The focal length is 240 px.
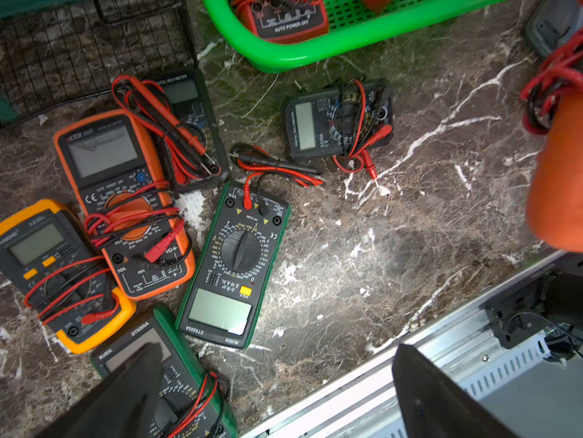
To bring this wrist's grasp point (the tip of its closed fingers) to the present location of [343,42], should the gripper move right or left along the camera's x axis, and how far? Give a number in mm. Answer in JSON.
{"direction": "right", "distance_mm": 48}

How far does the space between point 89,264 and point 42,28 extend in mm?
240

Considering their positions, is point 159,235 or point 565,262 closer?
point 159,235

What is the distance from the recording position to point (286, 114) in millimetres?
263

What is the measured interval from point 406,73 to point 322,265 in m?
0.253

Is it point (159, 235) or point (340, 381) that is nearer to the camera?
point (159, 235)

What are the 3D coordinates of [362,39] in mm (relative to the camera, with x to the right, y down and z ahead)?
(59, -141, 208)

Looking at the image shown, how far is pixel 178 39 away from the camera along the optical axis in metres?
0.267

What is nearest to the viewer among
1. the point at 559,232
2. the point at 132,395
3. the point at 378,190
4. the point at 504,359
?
the point at 132,395

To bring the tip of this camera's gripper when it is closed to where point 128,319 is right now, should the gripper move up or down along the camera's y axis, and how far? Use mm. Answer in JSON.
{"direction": "down", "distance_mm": 48}

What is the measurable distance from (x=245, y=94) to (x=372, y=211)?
0.208 m

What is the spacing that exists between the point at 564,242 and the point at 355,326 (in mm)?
227

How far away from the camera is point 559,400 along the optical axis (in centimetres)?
39.2

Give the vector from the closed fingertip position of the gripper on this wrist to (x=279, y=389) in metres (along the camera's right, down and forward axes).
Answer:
(-0.011, 0.154, 0.218)

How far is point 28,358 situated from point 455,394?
15.82 inches

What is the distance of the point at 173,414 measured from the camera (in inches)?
9.99

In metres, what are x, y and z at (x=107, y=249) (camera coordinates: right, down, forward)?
(-0.181, 0.028, 0.229)

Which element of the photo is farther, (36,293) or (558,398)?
(558,398)

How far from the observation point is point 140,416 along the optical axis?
78 mm

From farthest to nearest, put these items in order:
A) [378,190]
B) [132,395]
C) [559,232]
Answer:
[378,190]
[559,232]
[132,395]

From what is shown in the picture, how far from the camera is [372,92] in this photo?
260mm

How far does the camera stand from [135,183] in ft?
0.752

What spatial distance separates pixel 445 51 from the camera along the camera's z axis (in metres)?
0.331

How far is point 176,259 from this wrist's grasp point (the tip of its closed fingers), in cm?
18.6

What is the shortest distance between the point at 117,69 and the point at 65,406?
36.3cm

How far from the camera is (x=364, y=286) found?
1.074 ft

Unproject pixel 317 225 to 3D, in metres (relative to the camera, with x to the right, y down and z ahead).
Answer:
(0.031, 0.007, 0.311)
